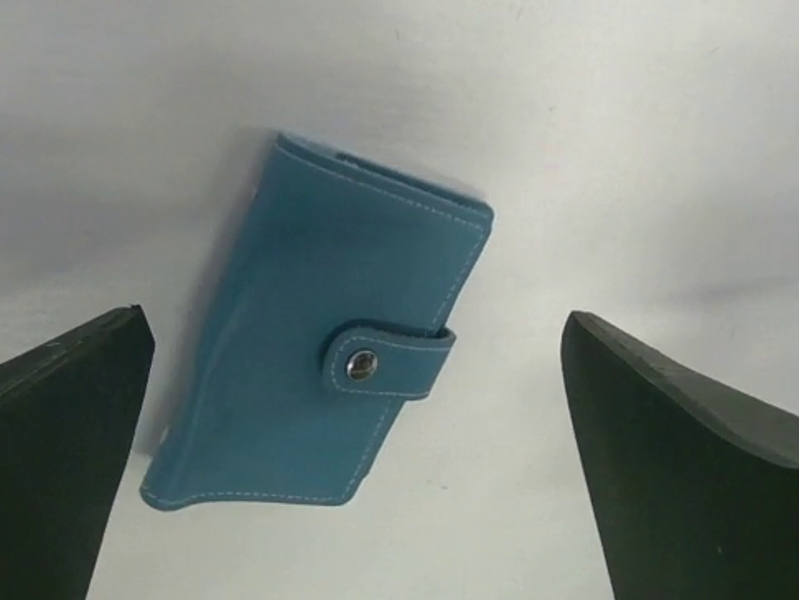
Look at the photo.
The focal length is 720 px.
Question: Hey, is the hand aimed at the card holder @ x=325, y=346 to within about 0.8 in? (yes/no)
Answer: no

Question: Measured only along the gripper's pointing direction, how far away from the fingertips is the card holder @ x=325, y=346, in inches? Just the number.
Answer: 0.9

